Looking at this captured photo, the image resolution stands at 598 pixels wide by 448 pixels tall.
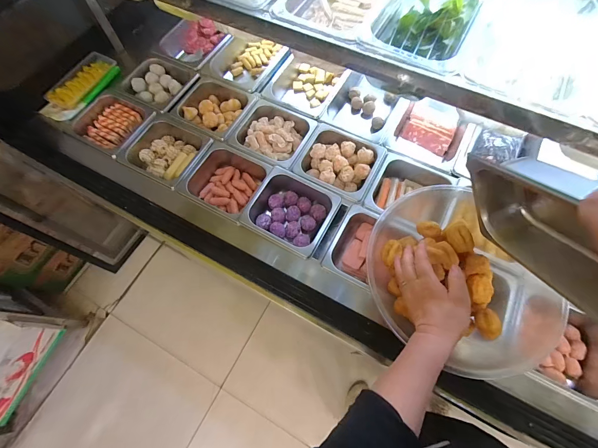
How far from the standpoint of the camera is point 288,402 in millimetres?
1176

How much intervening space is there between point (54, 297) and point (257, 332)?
866mm

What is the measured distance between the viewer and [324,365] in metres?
1.20

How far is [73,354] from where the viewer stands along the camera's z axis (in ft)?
4.12

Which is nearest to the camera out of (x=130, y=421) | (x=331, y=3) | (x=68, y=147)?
(x=331, y=3)

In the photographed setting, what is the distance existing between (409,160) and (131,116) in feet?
2.28

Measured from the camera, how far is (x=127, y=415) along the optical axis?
122.7 cm

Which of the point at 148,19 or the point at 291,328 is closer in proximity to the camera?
the point at 148,19

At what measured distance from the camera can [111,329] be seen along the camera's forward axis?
4.203ft

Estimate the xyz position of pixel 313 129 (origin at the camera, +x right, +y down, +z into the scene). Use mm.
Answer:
(35, -228, 703)

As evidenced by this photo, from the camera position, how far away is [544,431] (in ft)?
1.56

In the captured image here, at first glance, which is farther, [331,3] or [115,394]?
[115,394]

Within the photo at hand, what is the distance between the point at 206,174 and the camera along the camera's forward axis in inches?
27.31

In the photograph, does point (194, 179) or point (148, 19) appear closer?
point (194, 179)

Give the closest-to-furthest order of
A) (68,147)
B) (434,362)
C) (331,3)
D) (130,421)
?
(434,362) < (331,3) < (68,147) < (130,421)

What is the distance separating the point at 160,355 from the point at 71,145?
37.31 inches

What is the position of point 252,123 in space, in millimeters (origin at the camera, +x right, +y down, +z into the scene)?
(-115, -249, 725)

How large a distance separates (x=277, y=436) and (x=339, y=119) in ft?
3.87

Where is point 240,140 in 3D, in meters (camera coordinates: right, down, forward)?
(-0.140, -0.202, 0.702)

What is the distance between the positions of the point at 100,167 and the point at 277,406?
41.80 inches

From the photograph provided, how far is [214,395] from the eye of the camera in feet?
3.85

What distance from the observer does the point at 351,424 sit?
0.32m

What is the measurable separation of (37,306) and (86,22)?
3.544 feet
